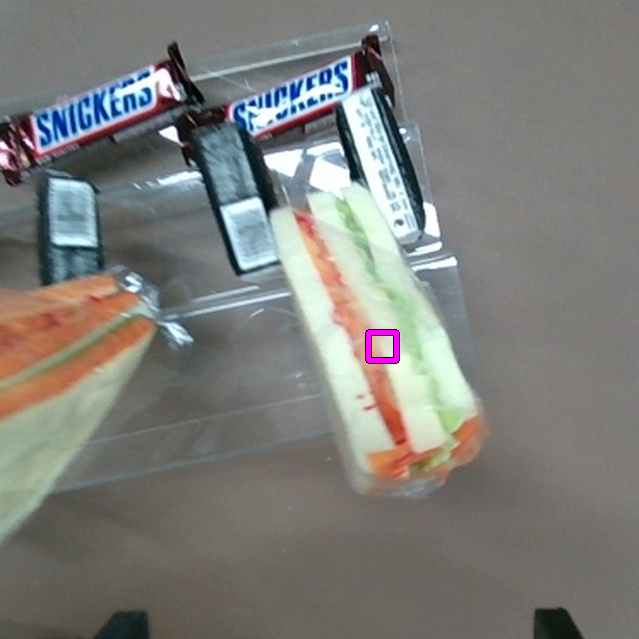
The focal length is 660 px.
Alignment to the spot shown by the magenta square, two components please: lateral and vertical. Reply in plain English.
Slide 0.7 cm right and 5.7 cm up.

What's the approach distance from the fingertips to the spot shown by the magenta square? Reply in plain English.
Estimated 10.4 cm.

